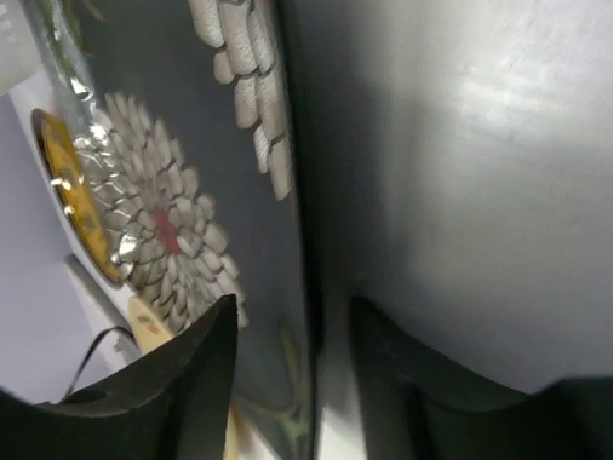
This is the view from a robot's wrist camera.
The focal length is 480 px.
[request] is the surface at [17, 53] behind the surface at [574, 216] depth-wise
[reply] yes
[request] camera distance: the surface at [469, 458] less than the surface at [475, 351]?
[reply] yes
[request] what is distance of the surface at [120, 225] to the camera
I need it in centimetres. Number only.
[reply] 26.2
